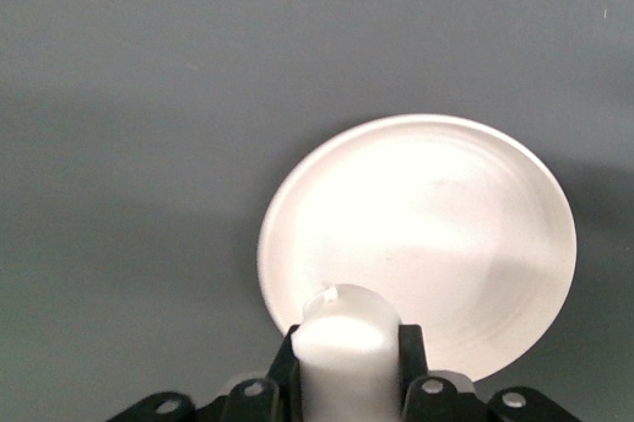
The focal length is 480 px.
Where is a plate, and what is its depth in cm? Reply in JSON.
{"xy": [427, 211], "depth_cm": 30.3}
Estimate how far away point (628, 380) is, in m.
0.37
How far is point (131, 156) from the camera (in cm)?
29.4
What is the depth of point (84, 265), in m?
0.32
